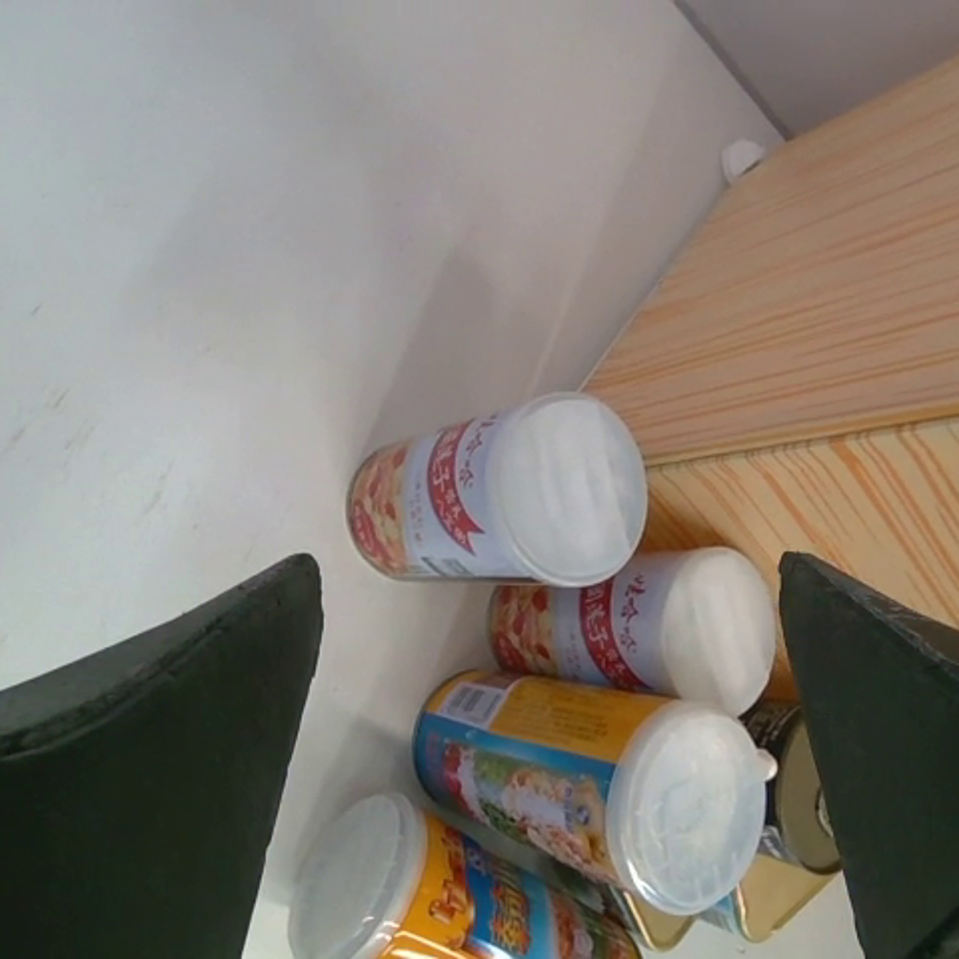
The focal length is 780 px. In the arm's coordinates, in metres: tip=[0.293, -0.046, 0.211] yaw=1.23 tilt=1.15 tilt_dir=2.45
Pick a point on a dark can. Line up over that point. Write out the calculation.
Dark can: pixel (796, 830)
Going straight down, the gripper lands at: (239, 593)
Gap right in the image: about 0.210 m
Gap up in the image: about -0.104 m
Image right, in the arm's axes = (cos(yaw), sin(yaw)) = (cos(1.23), sin(1.23)) = (0.334, 0.942)
Image up, in the arm's axes = (-sin(yaw), cos(yaw)) = (-0.942, 0.334)
Move = gap right * image right + gap up * image up = 0.210 * (0.334, 0.942) + (-0.104) * (-0.942, 0.334) = (0.168, 0.163) m
Target = tip + move = (0.293, -0.046) + (0.168, 0.163) = (0.461, 0.117) m
Length of the move = sqrt(0.168^2 + 0.163^2) = 0.234 m
Lined up before the move (within 0.02 m)? 0.234 >= 0.02, so no
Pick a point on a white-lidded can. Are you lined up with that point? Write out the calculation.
White-lidded can: pixel (528, 490)
Going straight down, the gripper lands at: (239, 593)
Gap right in the image: about 0.057 m
Gap up in the image: about 0.032 m
Image right, in the arm's axes = (cos(yaw), sin(yaw)) = (cos(1.23), sin(1.23)) = (0.334, 0.942)
Image up, in the arm's axes = (-sin(yaw), cos(yaw)) = (-0.942, 0.334)
Move = gap right * image right + gap up * image up = 0.057 * (0.334, 0.942) + 0.032 * (-0.942, 0.334) = (-0.011, 0.064) m
Target = tip + move = (0.293, -0.046) + (-0.011, 0.064) = (0.282, 0.018) m
Length of the move = sqrt((-0.011)^2 + 0.064^2) = 0.065 m
Lined up (within 0.02 m)? 0.065 >= 0.02, so no
